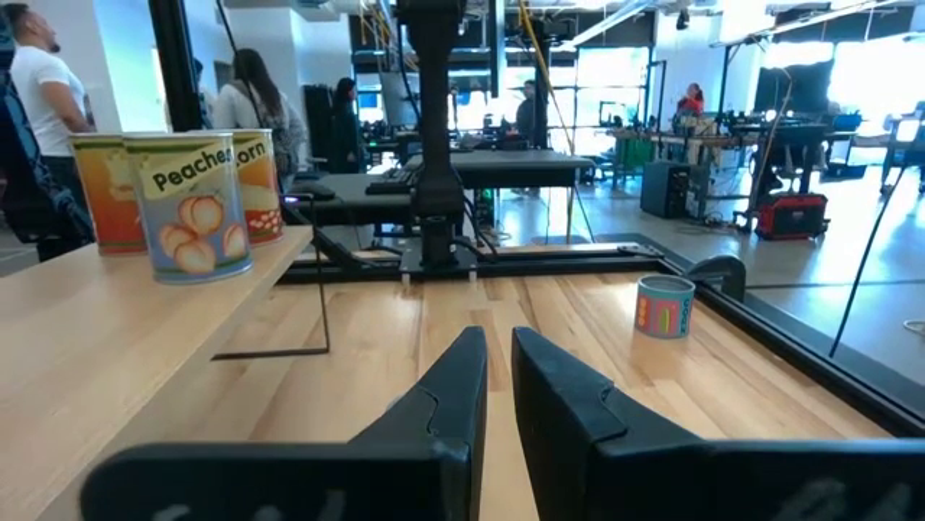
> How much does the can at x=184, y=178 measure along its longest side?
Approximately 3.8 inches.
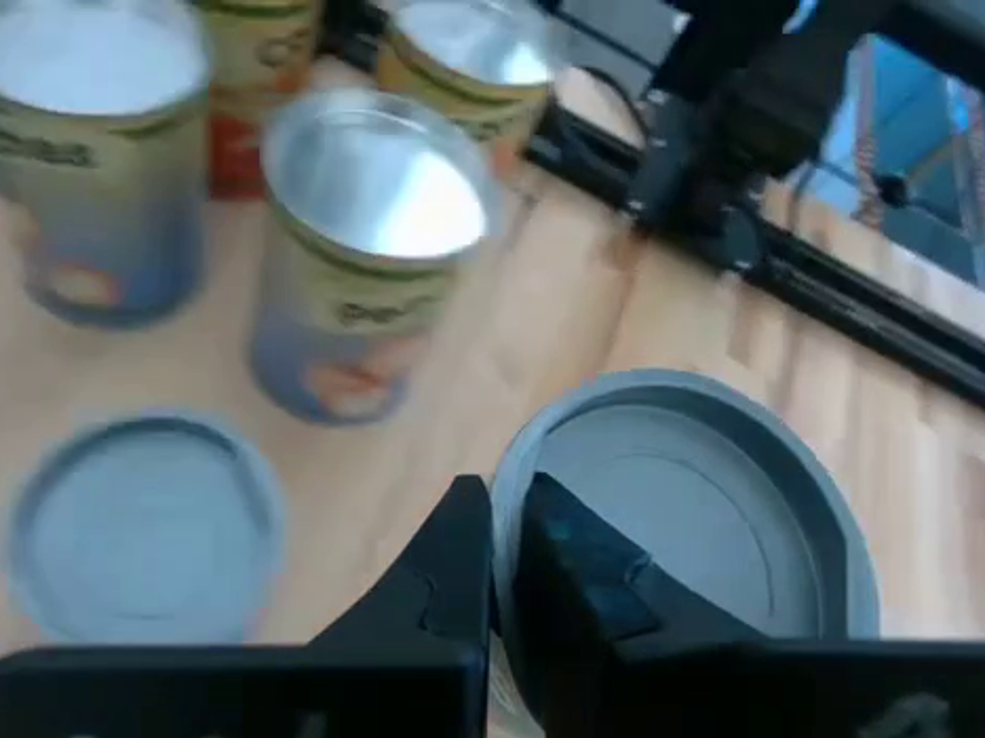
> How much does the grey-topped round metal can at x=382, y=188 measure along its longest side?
Approximately 4.5 inches.
